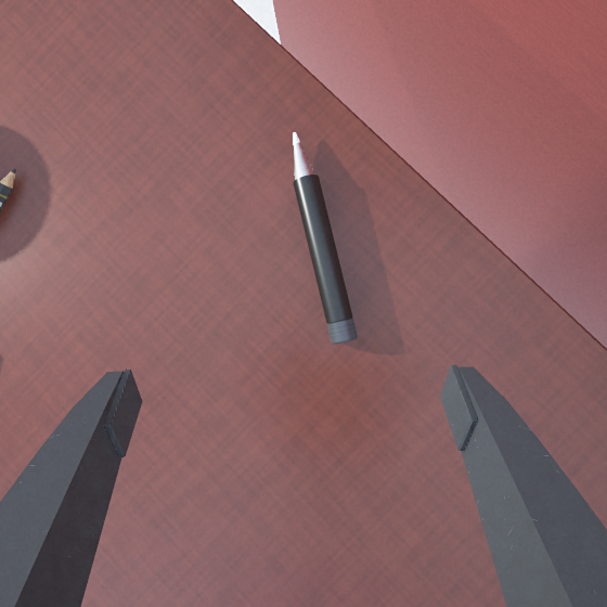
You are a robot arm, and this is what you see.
**What is the depth value of the marker at <322, 248>?
A: 18.9 centimetres
B: 27.6 centimetres**
B

**What's the distance between the marker at <322, 248> and the spot at pixel <330, 273>?
A: 1.6 centimetres
B: 2.8 centimetres**
A

**What depth does the camera see the spot at pixel <503, 256> at?
A: 28.6 centimetres
B: 16.1 centimetres**
A

